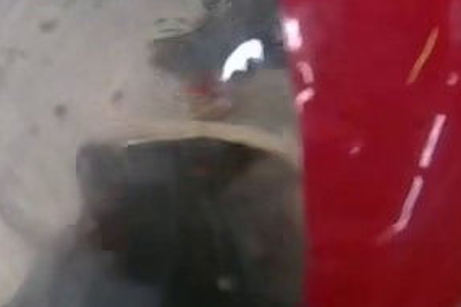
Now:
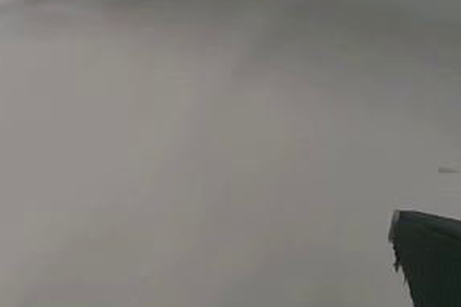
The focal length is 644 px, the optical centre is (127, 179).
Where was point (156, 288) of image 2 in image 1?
out of view
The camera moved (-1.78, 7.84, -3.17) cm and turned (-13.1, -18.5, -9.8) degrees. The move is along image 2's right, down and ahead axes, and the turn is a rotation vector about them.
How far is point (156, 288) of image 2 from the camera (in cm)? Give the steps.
Same point in image 1: out of view, so can't triangulate
Depth by eye ≈ 16.6 cm
